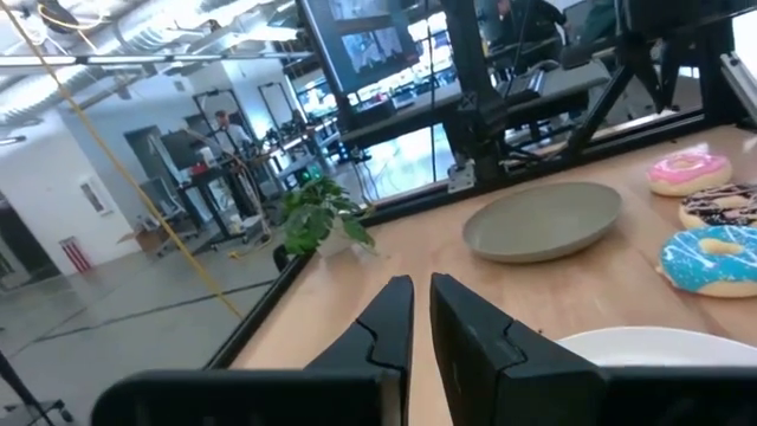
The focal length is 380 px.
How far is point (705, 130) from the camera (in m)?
0.57
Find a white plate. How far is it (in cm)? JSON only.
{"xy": [621, 344], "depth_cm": 27.9}
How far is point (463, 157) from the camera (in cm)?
74.7
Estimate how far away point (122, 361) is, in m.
2.48
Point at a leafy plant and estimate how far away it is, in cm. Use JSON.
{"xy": [319, 202], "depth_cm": 67.2}
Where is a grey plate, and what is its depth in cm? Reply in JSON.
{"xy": [539, 224], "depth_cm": 51.2}
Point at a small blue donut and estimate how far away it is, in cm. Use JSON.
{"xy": [713, 273], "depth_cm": 29.5}
